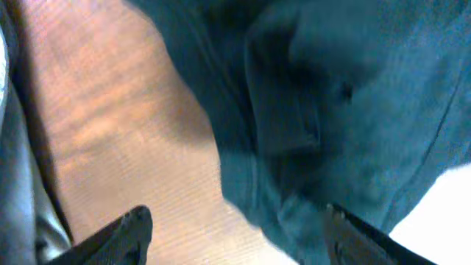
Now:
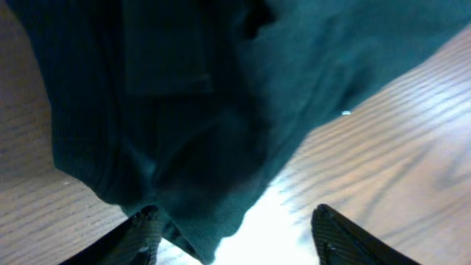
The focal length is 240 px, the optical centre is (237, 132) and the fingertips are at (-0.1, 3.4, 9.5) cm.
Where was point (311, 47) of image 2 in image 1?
[423, 89]
